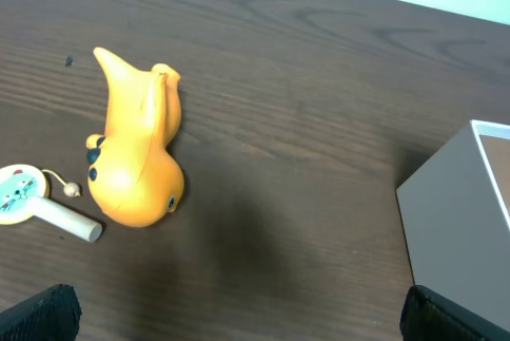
If the yellow duck toy were slid left in the camera's view with the gripper held still, would the two get closer?
Options: no | yes
-> no
Would an arrow drawn from the gripper pointing away from the yellow duck toy aim to the left or right?
Options: right | left
-> right
